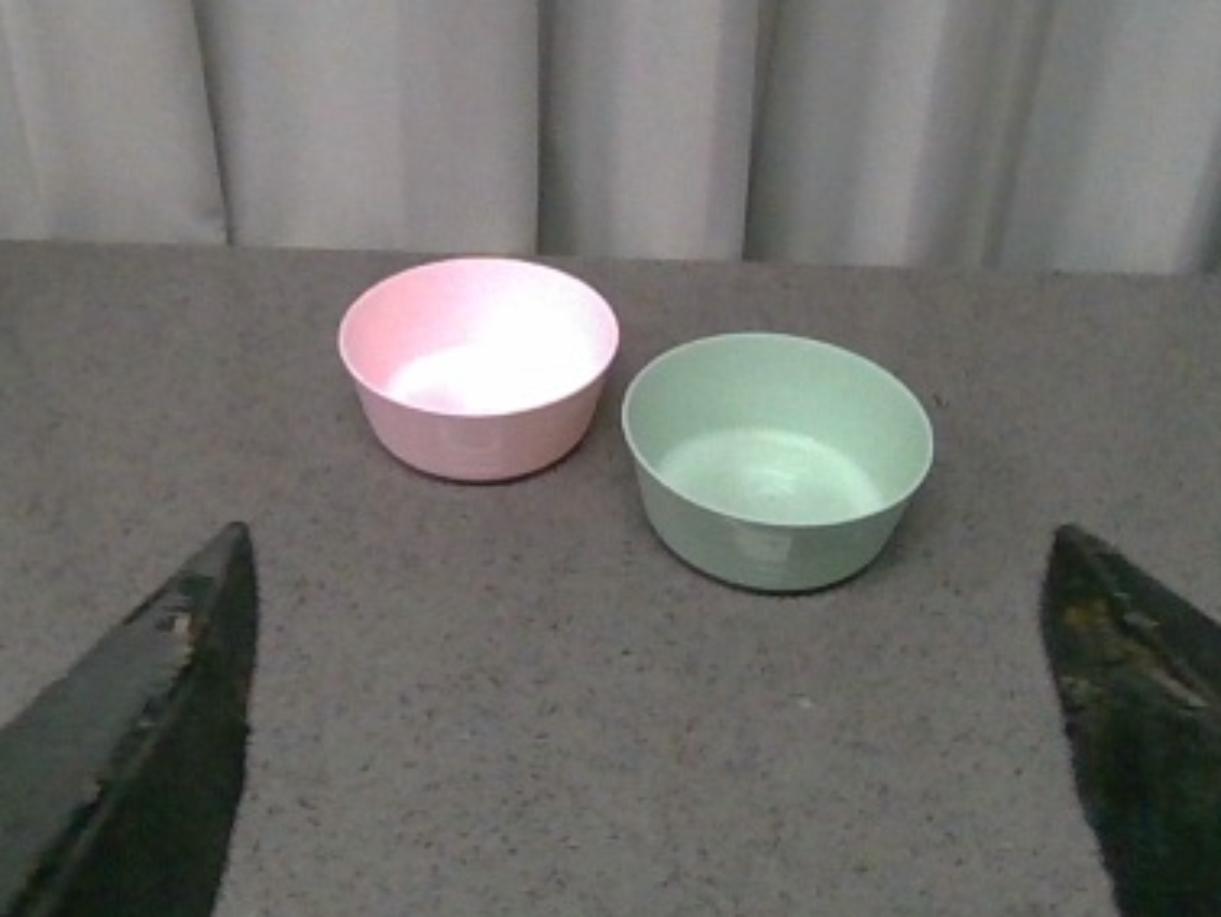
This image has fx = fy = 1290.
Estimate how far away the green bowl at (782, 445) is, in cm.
50.3
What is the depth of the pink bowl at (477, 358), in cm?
56.4
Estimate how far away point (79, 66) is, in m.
0.651
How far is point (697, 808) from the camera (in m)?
0.404
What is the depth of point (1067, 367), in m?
0.614
